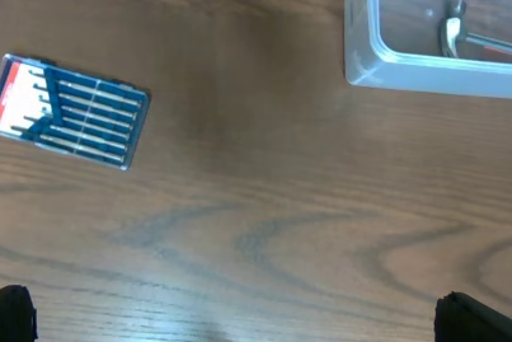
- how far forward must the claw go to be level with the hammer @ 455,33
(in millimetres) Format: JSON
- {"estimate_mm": 341}
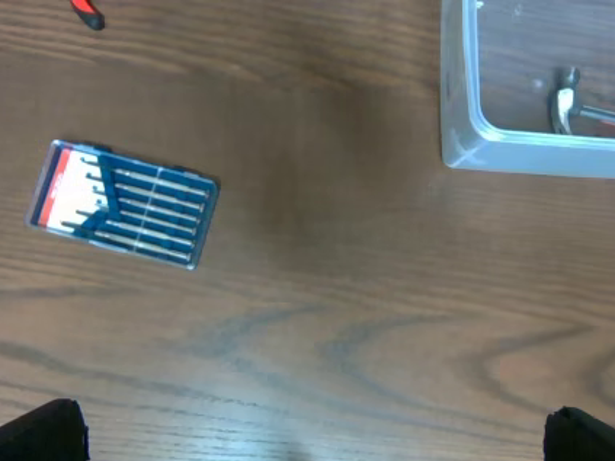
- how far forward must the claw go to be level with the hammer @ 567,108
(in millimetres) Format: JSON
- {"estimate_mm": 339}
